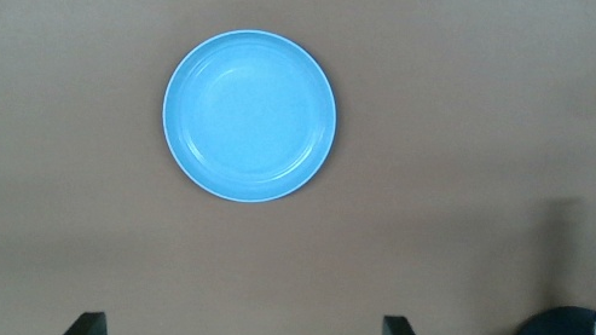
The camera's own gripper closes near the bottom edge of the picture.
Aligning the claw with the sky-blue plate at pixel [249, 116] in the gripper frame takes 0.8 inches left and 2.4 inches up.
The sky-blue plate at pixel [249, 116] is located 16.1 inches from the end effector's fingertips.
